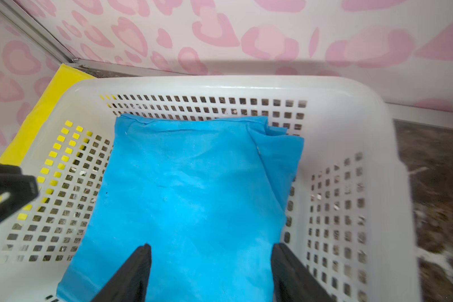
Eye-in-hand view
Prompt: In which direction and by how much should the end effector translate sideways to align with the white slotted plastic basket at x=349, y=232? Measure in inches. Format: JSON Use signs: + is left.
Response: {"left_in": -4.0}

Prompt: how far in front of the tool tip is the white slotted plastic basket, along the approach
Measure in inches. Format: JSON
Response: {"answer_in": 1.4}

